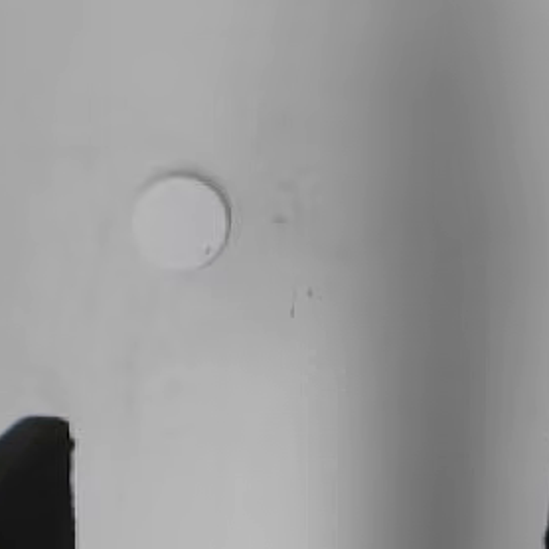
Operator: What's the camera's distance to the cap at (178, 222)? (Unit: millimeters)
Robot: approximately 389 mm
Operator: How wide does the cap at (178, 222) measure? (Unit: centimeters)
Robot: approximately 4.1 cm
